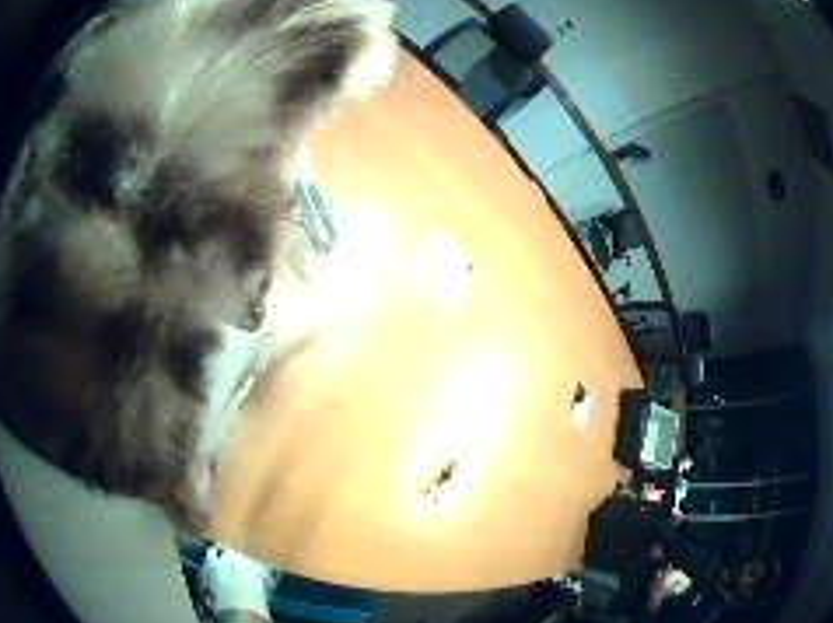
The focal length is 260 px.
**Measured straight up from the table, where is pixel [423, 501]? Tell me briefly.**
It's 0.000 m up.

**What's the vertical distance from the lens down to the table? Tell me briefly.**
It's 0.483 m up.

